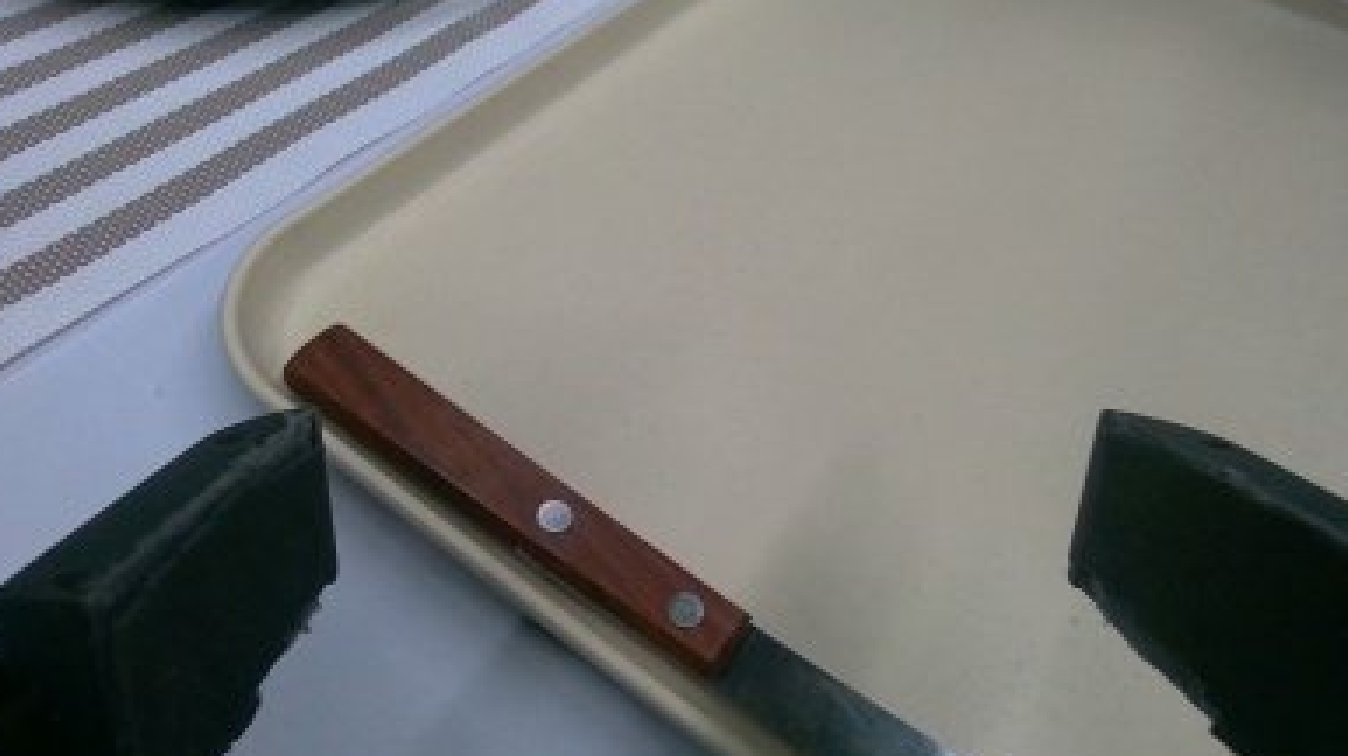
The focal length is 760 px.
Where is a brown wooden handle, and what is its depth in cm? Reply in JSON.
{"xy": [512, 498], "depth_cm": 13.5}
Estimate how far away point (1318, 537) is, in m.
0.06
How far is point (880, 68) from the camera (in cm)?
25.1
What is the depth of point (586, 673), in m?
0.13
